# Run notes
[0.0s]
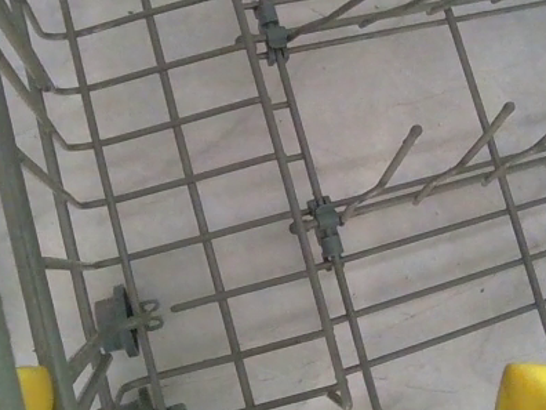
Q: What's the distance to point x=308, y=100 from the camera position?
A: 33 centimetres
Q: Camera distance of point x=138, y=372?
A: 28 centimetres
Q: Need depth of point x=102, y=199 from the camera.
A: 29 centimetres
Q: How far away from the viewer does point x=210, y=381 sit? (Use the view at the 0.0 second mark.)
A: 29 centimetres
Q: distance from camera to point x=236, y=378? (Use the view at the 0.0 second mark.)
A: 29 centimetres
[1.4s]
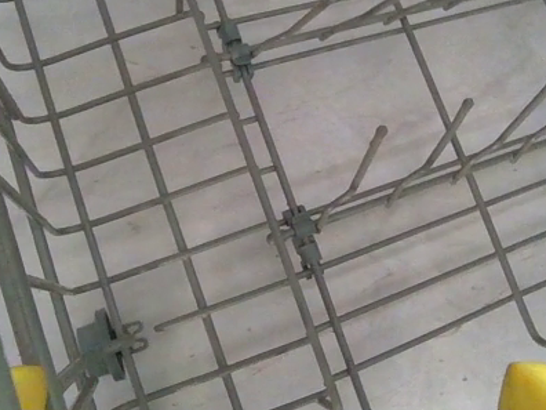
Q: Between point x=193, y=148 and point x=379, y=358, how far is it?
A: 16 centimetres
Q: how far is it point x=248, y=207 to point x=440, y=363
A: 15 centimetres
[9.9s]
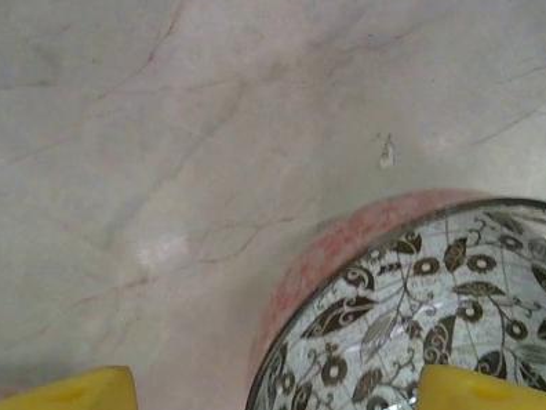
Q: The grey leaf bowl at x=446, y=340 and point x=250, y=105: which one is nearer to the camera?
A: Point x=250, y=105
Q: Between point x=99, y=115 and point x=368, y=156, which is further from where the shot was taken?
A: Point x=368, y=156
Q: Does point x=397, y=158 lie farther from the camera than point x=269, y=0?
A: Yes
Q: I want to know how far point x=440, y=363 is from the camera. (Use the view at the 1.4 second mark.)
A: 32 centimetres
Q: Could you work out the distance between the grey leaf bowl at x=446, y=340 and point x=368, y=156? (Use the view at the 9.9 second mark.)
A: 8 centimetres
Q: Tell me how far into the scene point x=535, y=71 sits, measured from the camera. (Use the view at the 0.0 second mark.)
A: 36 centimetres
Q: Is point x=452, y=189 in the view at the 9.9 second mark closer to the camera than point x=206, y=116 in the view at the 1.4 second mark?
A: Yes
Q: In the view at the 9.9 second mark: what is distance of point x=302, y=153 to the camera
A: 17 centimetres
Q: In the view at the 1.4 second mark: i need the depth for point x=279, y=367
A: 30 centimetres
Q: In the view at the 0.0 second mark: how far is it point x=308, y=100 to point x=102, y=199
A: 13 centimetres
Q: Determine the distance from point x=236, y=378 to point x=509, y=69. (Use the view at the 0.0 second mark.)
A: 26 centimetres
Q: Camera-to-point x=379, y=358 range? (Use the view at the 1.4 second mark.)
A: 32 centimetres
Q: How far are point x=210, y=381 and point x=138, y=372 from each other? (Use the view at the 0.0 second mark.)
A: 4 centimetres
